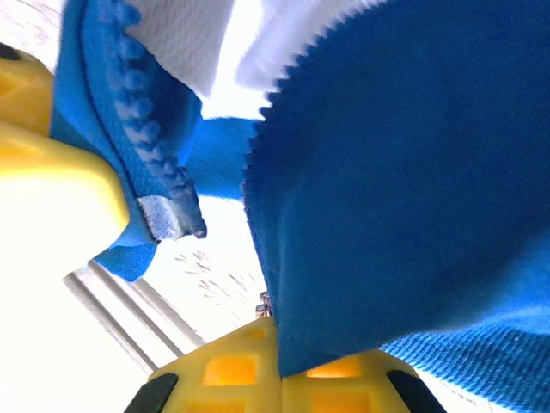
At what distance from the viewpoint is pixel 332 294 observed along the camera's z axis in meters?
0.07

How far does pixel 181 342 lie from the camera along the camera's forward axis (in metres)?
0.22

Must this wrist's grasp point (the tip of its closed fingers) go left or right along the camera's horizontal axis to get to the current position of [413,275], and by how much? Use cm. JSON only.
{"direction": "right", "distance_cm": 2.9}

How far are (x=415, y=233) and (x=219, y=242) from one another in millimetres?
123

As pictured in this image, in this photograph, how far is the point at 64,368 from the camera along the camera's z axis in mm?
301

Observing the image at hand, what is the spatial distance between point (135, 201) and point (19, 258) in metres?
0.02

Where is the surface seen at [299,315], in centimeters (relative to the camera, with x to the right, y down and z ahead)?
(0.5, 2.3, 7.2)

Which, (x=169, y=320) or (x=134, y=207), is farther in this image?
(x=169, y=320)

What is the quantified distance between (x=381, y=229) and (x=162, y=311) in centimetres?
18.2

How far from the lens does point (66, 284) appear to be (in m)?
0.28

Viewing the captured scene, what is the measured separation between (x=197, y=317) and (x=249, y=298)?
4.5 centimetres

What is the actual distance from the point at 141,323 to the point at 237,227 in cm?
11.7

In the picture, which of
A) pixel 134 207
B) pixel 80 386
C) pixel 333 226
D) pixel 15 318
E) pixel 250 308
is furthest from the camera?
pixel 15 318

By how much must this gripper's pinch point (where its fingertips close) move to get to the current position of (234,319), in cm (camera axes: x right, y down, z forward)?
(-2.6, 2.8, 9.6)

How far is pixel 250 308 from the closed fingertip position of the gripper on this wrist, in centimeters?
9.1

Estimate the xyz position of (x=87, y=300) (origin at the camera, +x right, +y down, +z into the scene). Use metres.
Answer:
(-0.151, 0.075, 0.264)

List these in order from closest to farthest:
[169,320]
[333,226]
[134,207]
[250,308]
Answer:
[134,207], [333,226], [250,308], [169,320]

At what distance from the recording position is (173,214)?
6.4 cm

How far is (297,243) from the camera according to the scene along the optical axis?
3.27 inches

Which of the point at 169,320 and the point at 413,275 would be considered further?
the point at 169,320

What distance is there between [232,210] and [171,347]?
0.369ft

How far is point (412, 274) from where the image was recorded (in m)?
0.07

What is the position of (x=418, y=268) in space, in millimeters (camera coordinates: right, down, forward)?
(31, 14, 75)

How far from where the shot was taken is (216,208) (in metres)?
0.18

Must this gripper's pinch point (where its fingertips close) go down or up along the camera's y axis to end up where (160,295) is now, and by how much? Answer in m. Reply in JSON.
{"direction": "down", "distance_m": 0.023}

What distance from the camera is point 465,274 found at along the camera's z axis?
0.248 feet

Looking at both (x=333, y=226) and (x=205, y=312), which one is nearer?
(x=333, y=226)
